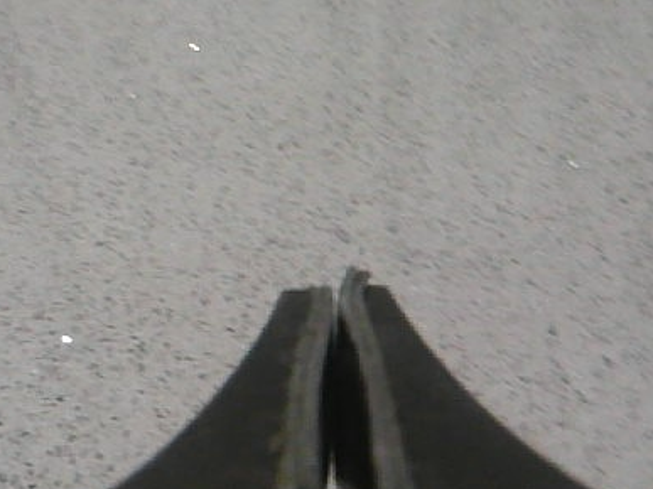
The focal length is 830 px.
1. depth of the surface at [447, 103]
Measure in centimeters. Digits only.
38.2
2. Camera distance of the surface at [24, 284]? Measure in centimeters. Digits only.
31.7
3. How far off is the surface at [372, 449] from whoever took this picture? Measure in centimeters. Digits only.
8.4
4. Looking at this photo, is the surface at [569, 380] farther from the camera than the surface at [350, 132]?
no
